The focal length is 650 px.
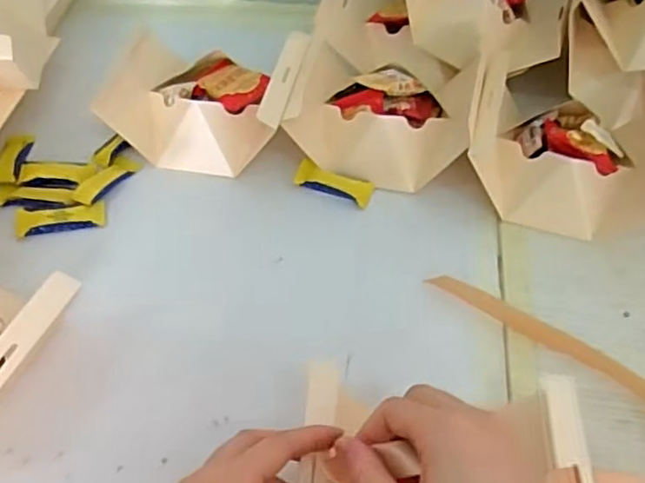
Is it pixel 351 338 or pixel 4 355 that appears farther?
pixel 351 338

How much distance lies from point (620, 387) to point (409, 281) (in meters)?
0.16

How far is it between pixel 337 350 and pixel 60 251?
230mm

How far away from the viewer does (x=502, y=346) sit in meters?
0.46

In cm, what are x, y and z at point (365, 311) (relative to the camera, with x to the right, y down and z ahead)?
(3.2, 5.2, 48.1)

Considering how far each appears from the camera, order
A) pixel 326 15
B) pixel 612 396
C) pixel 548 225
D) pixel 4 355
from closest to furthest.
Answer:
pixel 4 355
pixel 612 396
pixel 548 225
pixel 326 15

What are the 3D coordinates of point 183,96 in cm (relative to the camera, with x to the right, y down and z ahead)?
(-11.7, -12.3, 55.2)

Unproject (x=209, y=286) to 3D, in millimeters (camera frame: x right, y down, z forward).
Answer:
(-86, 34, 495)

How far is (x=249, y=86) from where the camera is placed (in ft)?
1.82

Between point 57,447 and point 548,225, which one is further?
point 548,225

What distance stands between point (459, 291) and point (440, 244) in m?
0.05

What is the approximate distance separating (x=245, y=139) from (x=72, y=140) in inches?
6.59

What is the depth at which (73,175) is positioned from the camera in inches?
21.65

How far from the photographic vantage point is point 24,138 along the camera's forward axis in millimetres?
583

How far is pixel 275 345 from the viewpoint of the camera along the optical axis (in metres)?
0.47

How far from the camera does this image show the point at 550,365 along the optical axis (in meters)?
0.45

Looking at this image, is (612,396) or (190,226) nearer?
(612,396)

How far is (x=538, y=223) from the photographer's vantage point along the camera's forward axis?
52.2 cm

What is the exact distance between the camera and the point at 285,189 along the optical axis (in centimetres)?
54.7

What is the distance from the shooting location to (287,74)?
542 millimetres

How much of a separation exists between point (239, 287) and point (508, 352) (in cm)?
20.2

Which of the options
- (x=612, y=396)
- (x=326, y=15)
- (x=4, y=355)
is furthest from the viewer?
(x=326, y=15)
